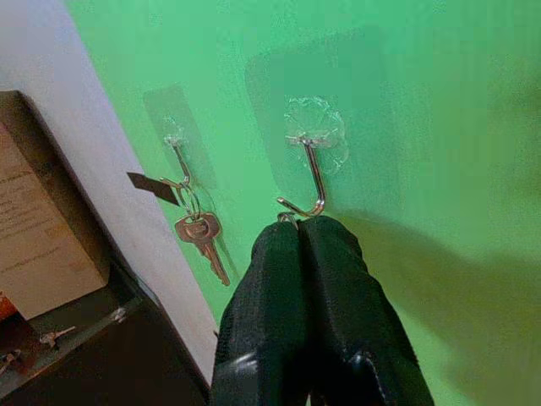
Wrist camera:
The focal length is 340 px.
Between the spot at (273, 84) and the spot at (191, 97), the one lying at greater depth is the spot at (191, 97).
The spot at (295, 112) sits 10.3 cm from the camera.
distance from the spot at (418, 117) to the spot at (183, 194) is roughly 16.2 cm
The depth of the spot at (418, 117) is 7.6 cm.
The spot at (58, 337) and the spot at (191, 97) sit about 59.6 cm from each other.
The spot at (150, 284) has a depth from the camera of 59.2 cm.
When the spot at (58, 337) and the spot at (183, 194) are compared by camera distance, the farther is the spot at (58, 337).
